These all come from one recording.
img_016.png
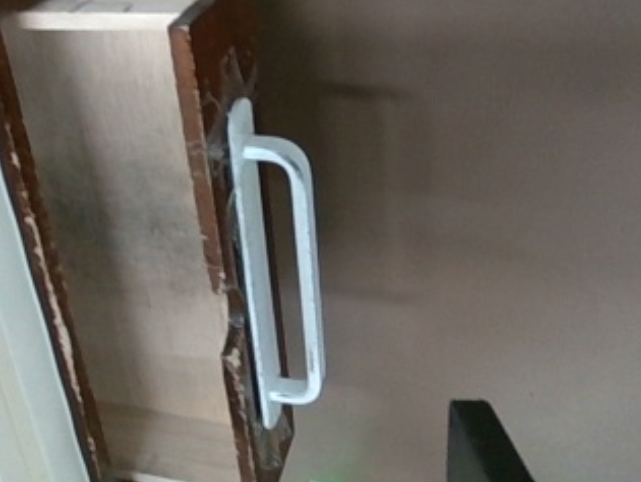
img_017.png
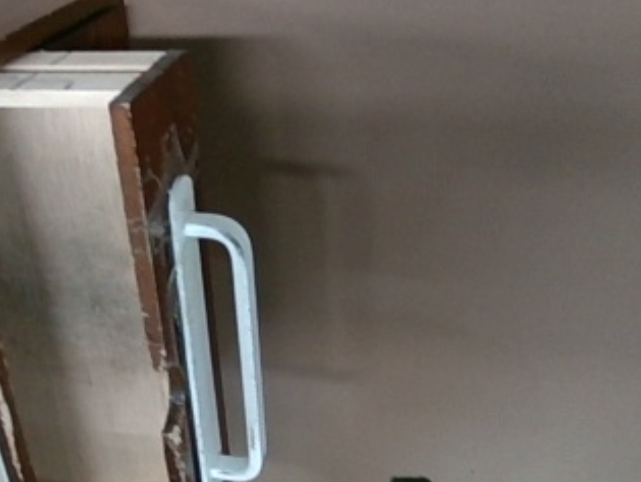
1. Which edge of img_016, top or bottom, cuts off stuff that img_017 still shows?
top
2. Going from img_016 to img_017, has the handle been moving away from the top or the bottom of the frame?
the top
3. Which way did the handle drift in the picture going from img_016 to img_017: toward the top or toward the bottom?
toward the bottom
